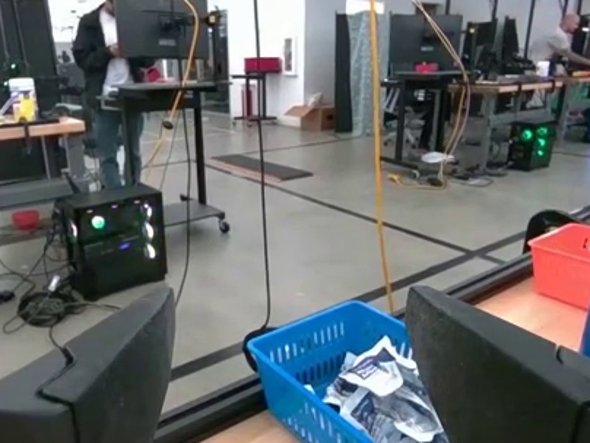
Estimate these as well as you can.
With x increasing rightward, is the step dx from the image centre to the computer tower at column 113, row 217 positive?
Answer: no
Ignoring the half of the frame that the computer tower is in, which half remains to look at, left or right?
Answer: right
